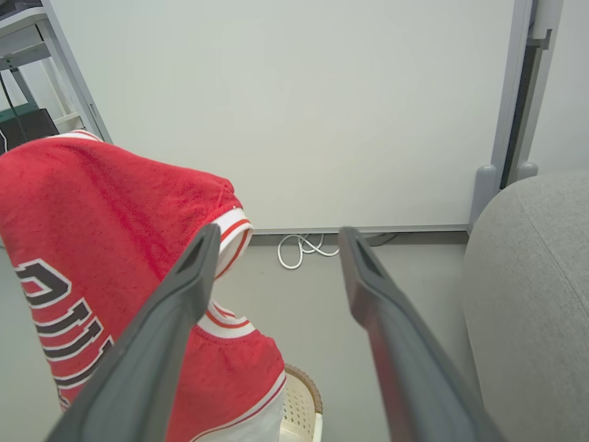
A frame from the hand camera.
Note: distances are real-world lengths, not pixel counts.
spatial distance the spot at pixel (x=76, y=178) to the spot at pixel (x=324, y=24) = 0.593 metres.
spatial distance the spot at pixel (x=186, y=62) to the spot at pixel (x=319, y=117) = 0.328 metres.
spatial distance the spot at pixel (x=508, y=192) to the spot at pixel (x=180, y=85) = 0.696 metres.
